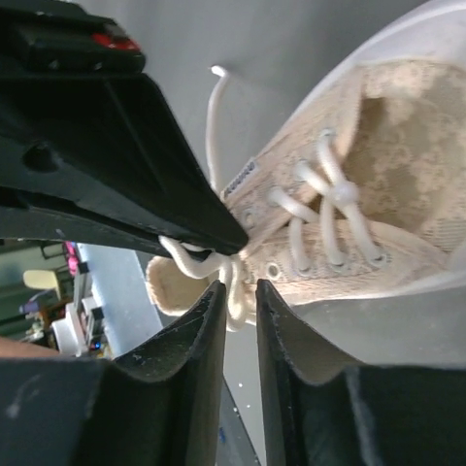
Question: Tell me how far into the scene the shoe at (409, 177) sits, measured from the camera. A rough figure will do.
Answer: 13 cm

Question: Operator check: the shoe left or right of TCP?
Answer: right

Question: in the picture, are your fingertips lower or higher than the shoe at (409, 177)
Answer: lower

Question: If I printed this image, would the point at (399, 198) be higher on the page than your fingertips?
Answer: yes

